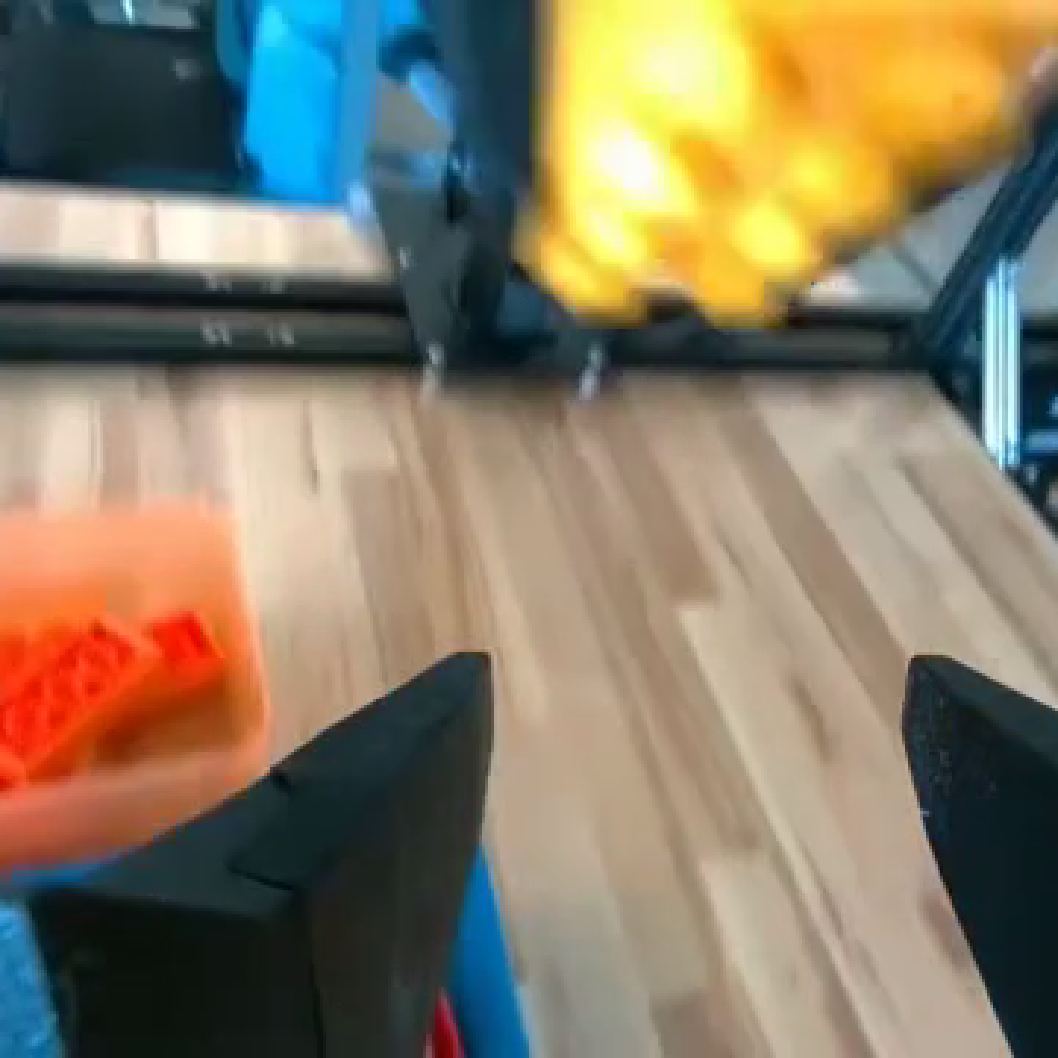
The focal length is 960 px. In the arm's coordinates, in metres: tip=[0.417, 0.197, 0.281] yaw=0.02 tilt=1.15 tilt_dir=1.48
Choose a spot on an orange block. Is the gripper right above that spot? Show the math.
Orange block: at (30, 730)
Going straight down, the gripper lands: below the image
Offset right in the image: about -0.178 m
Offset up in the image: about 0.136 m
Image right, in the arm's axes = (cos(yaw), sin(yaw)) = (cos(0.02), sin(0.02)) = (1.000, 0.020)
Image up, in the arm's axes = (-sin(yaw), cos(yaw)) = (-0.020, 1.000)
Move = offset right * image right + offset up * image up = -0.178 * (1.000, 0.020) + 0.136 * (-0.020, 1.000) = (-0.181, 0.132) m
Goal = tip + move = (0.417, 0.197) + (-0.181, 0.132) = (0.236, 0.329) m
Distance to move = sqrt((-0.181)^2 + 0.132^2) = 0.224 m
Lined up (within 0.02 m)? 0.224 >= 0.02, so no
